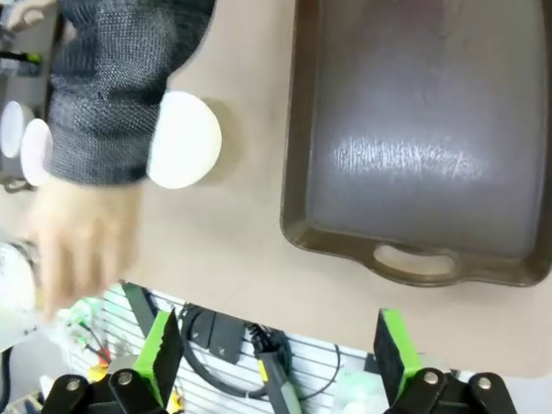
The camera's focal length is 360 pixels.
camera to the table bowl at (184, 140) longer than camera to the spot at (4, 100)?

No.

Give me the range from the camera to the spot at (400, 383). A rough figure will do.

11 cm.

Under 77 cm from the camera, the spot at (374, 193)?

Yes.

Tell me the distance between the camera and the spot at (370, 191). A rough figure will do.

36 cm.

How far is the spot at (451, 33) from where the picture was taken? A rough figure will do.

31 cm.

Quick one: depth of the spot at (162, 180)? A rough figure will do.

41 cm.

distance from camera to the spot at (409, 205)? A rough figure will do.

35 cm.

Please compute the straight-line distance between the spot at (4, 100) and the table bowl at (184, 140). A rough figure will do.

64 cm.

